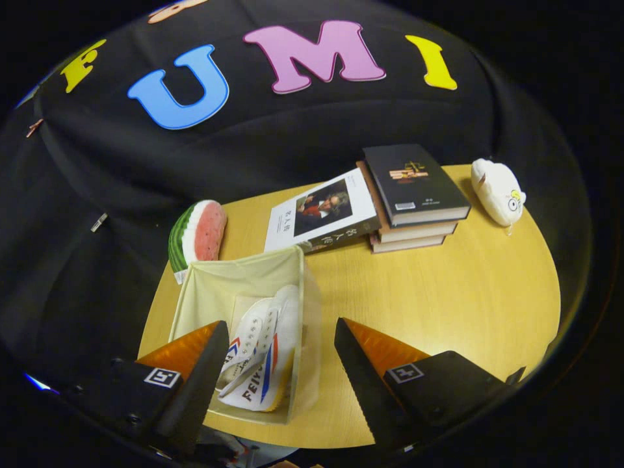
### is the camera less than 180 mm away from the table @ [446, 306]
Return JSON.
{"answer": false}

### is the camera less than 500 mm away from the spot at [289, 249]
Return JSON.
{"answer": true}

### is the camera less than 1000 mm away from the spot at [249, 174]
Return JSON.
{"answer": true}

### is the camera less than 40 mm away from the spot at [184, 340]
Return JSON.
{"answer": false}

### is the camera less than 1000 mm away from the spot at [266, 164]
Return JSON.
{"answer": true}

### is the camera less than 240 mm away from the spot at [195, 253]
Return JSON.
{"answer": false}

